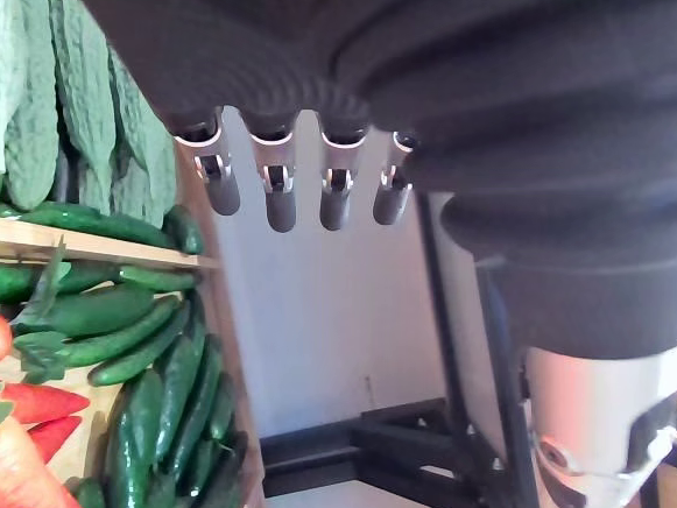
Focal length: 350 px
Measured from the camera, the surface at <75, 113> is 12.6 inches away.
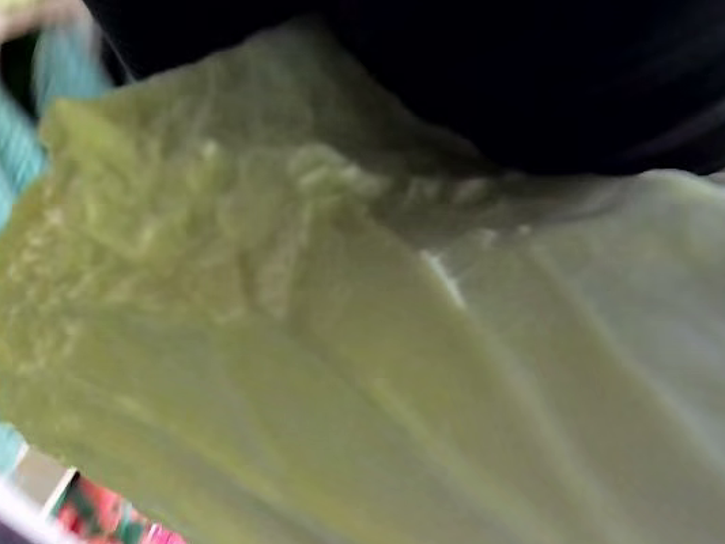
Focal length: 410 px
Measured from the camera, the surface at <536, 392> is 3.5 inches away.
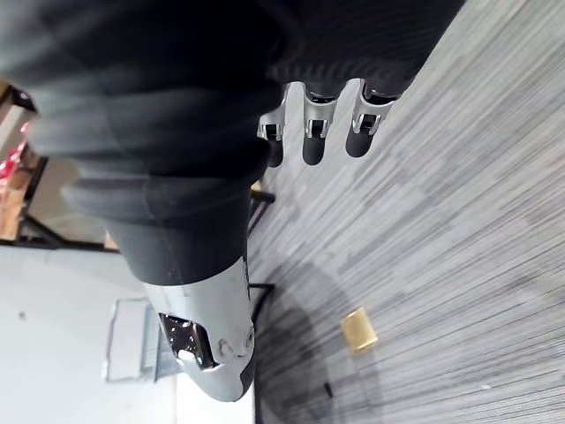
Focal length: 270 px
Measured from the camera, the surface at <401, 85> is 3.7 inches away.
